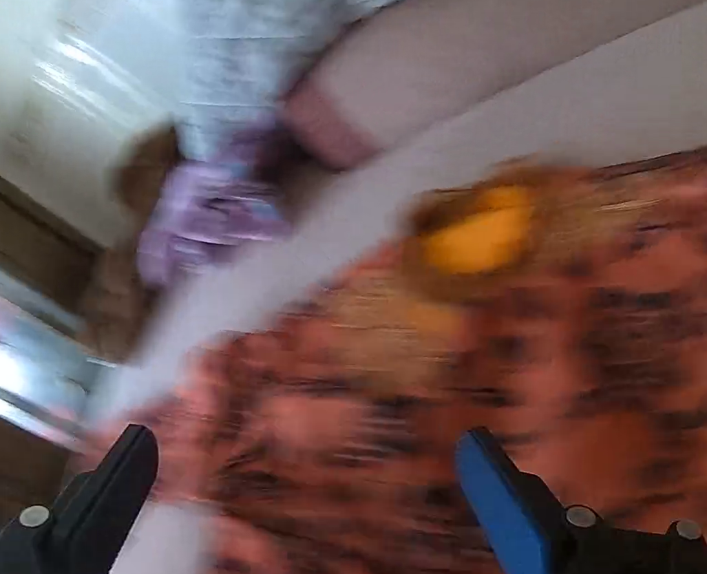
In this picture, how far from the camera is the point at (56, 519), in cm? 6 cm.
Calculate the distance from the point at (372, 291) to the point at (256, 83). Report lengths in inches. 11 in.
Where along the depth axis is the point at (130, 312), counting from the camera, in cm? 64 cm.
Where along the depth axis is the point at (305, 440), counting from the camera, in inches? 11 in.
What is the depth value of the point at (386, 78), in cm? 46 cm.
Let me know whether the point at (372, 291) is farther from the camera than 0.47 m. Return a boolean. False
